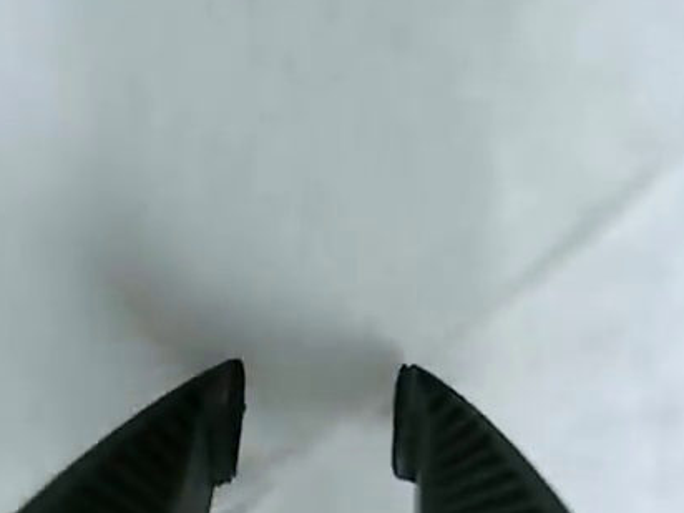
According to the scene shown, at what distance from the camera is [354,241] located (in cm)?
13.0

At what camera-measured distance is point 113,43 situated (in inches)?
4.82

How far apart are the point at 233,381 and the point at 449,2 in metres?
0.07

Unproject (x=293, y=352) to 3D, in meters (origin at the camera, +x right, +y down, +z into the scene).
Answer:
(-0.009, 0.018, 0.136)

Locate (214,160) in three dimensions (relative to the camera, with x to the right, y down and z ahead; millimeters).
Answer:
(-22, -16, 127)

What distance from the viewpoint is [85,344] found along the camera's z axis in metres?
0.14

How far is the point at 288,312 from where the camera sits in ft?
0.44

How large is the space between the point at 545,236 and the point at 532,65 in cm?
2.8

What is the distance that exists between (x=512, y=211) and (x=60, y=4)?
3.17 inches

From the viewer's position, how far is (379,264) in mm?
131

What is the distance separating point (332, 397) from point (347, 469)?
0.01 meters

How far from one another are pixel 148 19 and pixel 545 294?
0.263 ft

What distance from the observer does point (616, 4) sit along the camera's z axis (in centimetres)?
11.9

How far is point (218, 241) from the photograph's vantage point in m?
0.13

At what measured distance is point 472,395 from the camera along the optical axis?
0.447 feet

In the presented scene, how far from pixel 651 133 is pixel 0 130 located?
107mm

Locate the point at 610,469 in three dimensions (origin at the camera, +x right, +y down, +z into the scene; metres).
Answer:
(0.049, 0.039, 0.138)

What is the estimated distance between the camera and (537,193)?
0.13 m
